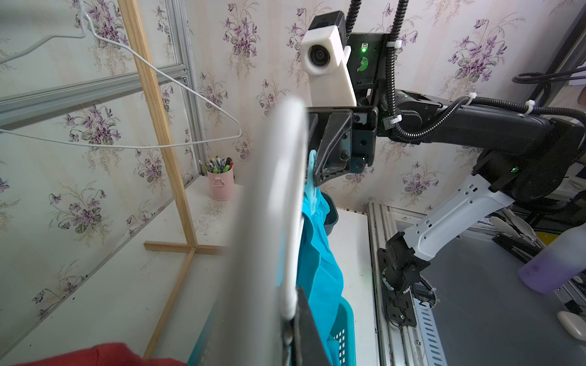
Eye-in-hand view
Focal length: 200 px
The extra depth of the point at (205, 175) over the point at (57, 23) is 50.9 cm.
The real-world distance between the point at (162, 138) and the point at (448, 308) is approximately 77.5 cm.
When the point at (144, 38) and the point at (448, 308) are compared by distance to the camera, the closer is the point at (144, 38).
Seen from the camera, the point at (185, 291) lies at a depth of 50.6 cm.
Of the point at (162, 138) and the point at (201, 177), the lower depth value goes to the point at (162, 138).
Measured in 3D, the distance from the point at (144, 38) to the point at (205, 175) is 63.5 cm.
